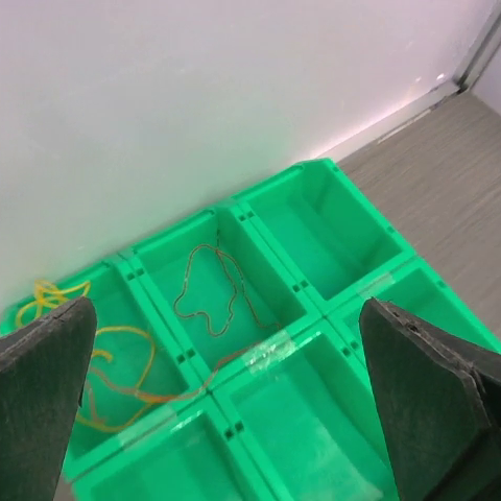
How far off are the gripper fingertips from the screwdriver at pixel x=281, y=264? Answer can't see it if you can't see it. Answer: can't see it
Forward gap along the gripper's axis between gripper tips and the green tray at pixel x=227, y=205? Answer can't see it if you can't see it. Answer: Close to 25.4 centimetres.
